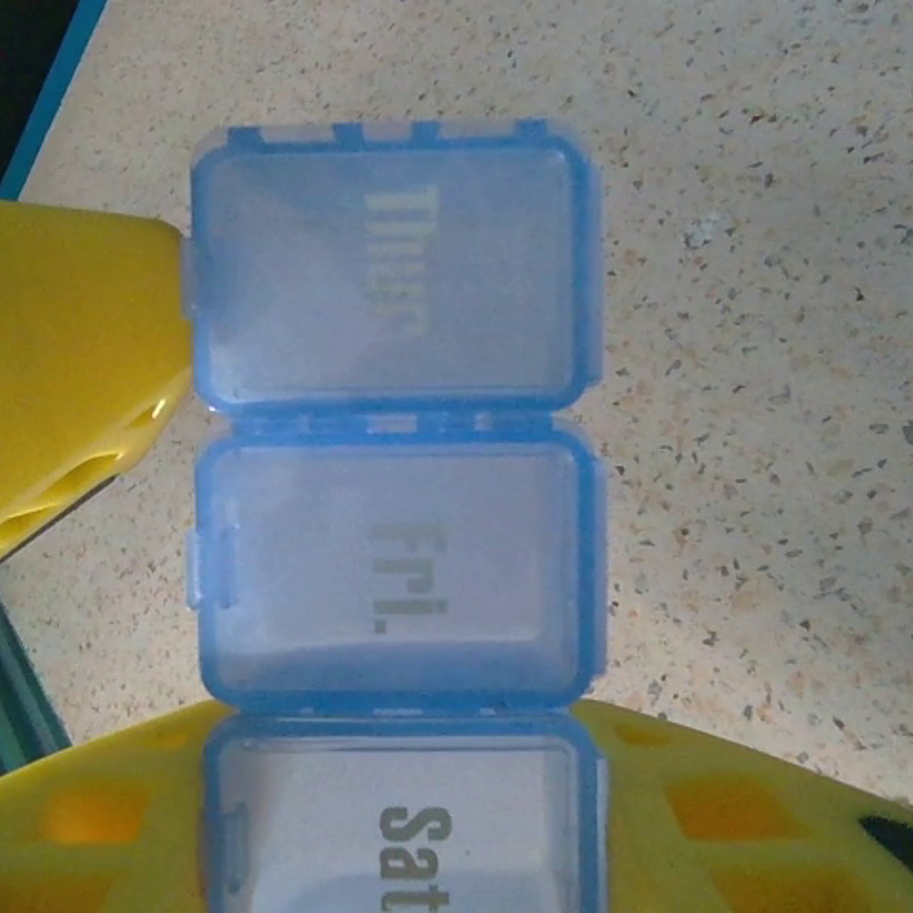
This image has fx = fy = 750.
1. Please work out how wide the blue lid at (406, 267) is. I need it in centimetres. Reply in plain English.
About 2.7 centimetres.
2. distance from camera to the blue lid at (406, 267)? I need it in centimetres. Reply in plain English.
7.0 centimetres.
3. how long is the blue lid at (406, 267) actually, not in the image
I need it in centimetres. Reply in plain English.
Best guess, 3.9 centimetres.
